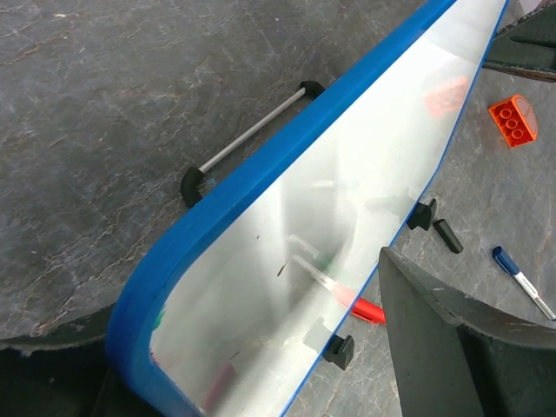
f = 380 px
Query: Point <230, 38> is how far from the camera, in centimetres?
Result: 29.1 cm
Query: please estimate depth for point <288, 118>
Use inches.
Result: 12.0 in
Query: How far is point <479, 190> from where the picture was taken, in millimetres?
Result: 424 mm
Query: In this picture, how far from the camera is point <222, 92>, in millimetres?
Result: 279 mm
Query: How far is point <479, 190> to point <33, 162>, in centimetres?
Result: 42.4 cm
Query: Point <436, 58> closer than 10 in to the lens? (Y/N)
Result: Y
